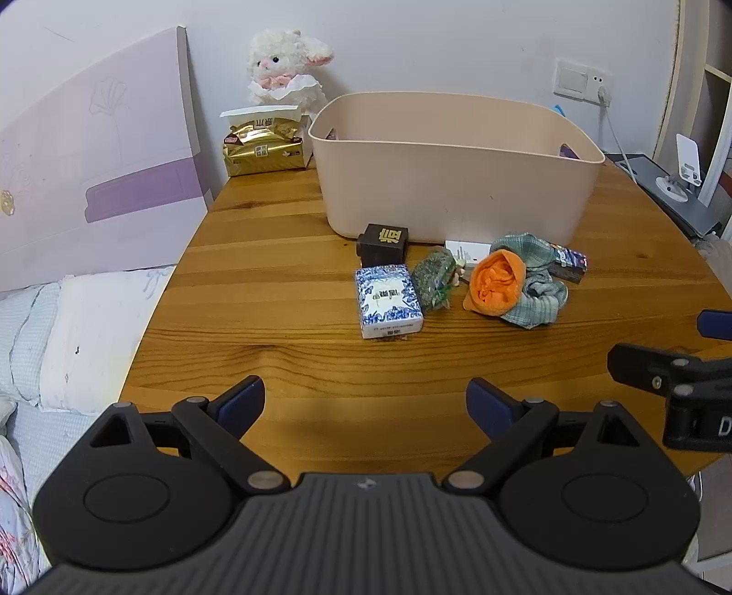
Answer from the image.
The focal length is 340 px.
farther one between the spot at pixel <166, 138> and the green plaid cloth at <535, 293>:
spot at pixel <166, 138>
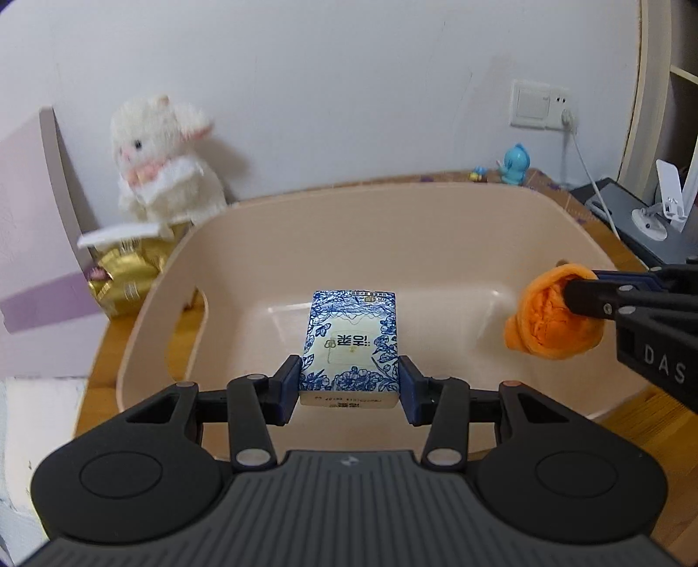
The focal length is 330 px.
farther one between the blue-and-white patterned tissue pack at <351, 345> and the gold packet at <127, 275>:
gold packet
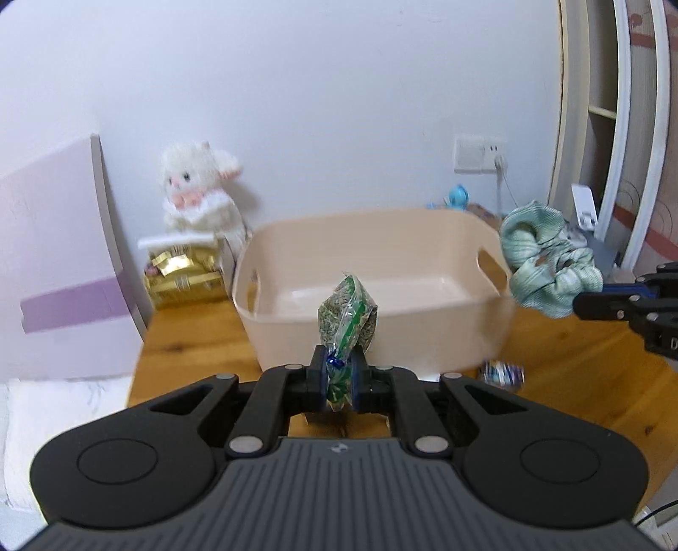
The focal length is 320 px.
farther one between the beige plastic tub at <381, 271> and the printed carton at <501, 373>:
beige plastic tub
